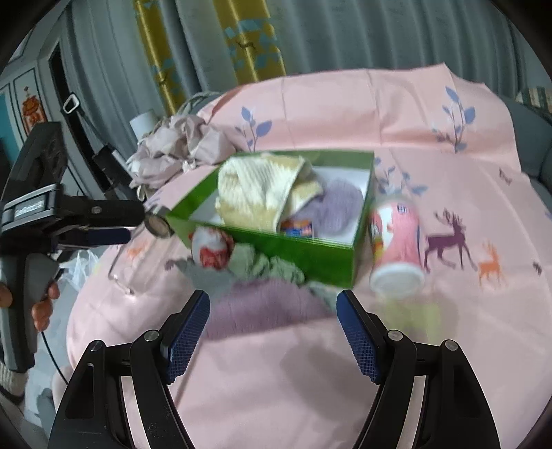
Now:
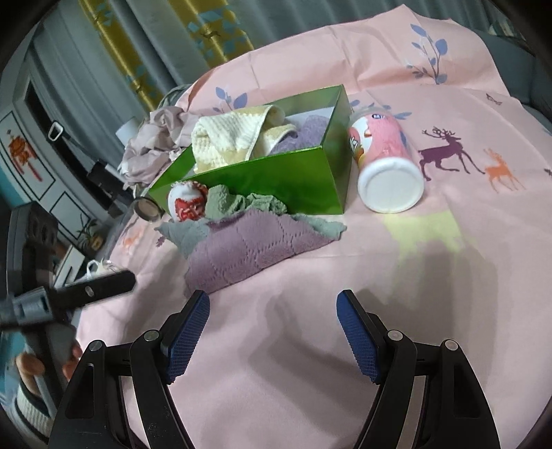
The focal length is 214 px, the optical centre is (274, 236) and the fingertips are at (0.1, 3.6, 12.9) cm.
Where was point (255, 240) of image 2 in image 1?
[276, 307]
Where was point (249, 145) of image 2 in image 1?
[279, 205]
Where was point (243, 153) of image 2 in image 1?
[273, 213]
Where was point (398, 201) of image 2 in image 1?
[399, 291]
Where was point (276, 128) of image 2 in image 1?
[304, 187]
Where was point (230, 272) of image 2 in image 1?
[249, 329]
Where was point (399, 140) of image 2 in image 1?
[415, 239]
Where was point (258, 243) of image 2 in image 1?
[278, 310]
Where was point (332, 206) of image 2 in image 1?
[343, 280]
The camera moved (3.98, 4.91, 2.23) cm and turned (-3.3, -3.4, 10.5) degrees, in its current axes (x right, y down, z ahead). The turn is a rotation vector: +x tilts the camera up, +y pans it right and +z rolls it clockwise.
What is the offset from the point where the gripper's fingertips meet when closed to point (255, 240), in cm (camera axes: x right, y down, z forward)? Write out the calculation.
Same point in image 1: (276, 307)
Lens distortion: small
Without the rotation = (276, 307) rotated by (3.3, 3.4, -10.5) degrees = (300, 291)
Shift in y = 291 - 240 = 51 px
Pixels from centre = 291 - 236 = 55 px
Depth = (focal length * move down - pixels from centre * move ahead) / shift = (214 * 4.91 - 55 * 2.23) / 51 = (1050.74 - 122.65) / 51 = 928.09 / 51 = 18.2 cm
Right of the camera = (x - centre x) * depth / focal length = (255 - 274) * 18.2 / 214 = -1.6 cm
Down from the camera = (y - centre y) * depth / focal length = (240 - 236) * 18.2 / 214 = 0.3 cm
Offset = (right, down, depth) - fingertips = (-1.6, 0.3, 18.2) - (0.1, 3.6, 12.9) = (-1.7, -3.3, 5.3) cm
If I closed now, would that point be between the fingertips? no
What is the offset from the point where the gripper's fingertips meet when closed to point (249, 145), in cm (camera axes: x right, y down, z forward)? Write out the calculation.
Same point in image 1: (279, 205)
Lens distortion: too large to triangulate
Depth by eye ≈ 22.3 cm
Right of the camera ≈ -2.7 cm
Down from the camera ≈ -10.2 cm
Offset = (right, down, depth) - fingertips = (-2.7, -10.2, 22.3) - (0.1, 3.6, 12.9) = (-2.8, -13.8, 9.4) cm
If I closed now, would that point be between the fingertips? no
